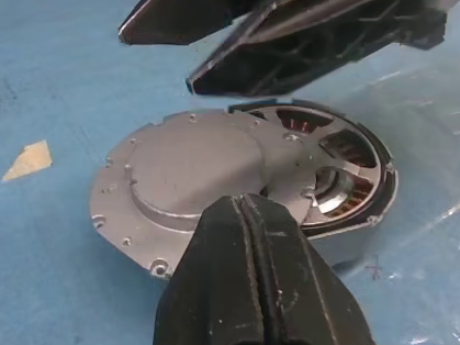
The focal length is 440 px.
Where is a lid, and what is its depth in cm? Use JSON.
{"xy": [189, 171], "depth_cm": 17.4}
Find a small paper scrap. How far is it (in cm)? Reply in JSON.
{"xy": [26, 159], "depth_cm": 25.1}
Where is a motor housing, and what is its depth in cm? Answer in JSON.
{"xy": [348, 200], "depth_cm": 18.1}
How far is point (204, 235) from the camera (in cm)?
7.9
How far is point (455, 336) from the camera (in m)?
0.178
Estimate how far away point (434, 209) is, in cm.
22.9
